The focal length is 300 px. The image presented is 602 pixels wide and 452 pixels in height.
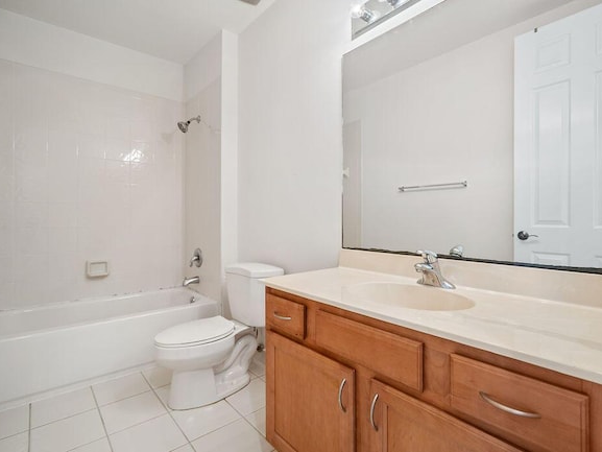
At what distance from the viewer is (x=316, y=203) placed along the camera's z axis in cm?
175

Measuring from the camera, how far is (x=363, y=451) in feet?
2.99

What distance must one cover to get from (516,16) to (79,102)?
288 centimetres

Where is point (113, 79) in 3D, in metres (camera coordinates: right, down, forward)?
(-1.62, -1.26, 2.51)

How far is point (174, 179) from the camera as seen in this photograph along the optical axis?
2874 millimetres

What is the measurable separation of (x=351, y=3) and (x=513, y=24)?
0.82 m

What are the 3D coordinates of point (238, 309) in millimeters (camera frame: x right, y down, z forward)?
(-413, 546, 1939)

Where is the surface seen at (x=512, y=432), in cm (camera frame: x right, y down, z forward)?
(43, 42, 62)

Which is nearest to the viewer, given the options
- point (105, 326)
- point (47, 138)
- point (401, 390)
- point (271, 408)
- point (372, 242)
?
point (401, 390)

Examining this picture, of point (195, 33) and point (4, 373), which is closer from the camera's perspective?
point (4, 373)

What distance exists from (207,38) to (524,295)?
274 centimetres

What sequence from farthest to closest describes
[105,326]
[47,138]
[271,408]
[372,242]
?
1. [47,138]
2. [105,326]
3. [372,242]
4. [271,408]

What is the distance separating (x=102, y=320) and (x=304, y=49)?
7.02 feet

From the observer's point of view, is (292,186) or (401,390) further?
(292,186)

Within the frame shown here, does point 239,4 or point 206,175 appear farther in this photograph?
point 206,175

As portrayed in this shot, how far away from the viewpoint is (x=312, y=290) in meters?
1.10

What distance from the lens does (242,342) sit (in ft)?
6.40

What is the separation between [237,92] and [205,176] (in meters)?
0.75

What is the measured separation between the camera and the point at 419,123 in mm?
1336

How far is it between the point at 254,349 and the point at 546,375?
1715mm

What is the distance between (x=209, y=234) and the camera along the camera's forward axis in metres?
2.48

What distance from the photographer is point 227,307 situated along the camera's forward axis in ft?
7.61

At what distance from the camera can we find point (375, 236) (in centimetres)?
149
